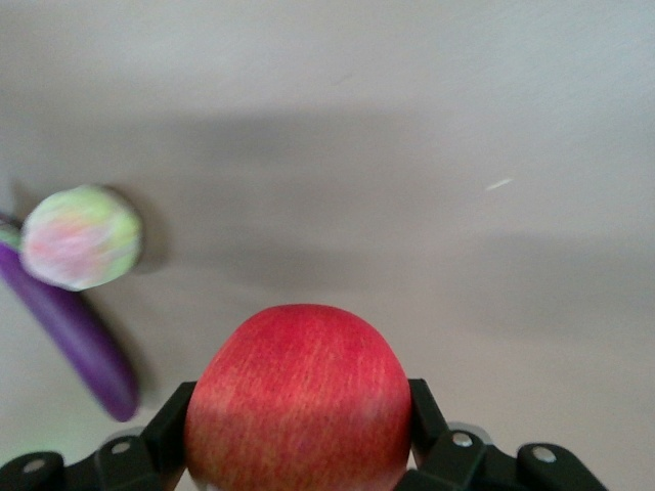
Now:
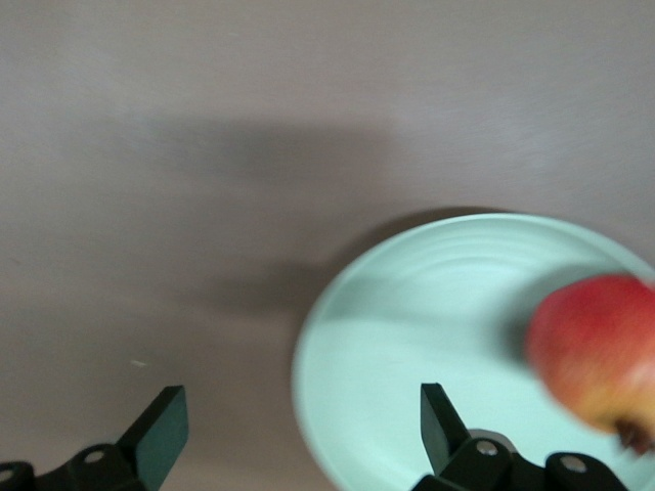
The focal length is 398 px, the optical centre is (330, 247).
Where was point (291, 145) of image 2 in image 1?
out of view
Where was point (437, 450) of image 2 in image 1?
on the gripper
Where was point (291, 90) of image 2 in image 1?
out of view
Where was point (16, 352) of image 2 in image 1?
[328, 197]
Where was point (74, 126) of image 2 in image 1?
out of view
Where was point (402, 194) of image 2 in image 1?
out of view
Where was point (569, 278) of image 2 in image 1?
out of view
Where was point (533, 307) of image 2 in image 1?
out of view
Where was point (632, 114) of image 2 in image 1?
out of view
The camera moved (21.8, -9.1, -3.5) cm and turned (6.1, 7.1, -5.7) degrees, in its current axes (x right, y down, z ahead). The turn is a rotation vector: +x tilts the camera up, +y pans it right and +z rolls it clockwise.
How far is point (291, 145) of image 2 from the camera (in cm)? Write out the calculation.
Match in image 1: out of view, so can't triangulate
Depth by eye ~ 24.6 cm
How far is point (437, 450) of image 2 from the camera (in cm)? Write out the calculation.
Match in image 1: it moves with the camera, so can't triangulate
Depth by eye ~ 12.3 cm
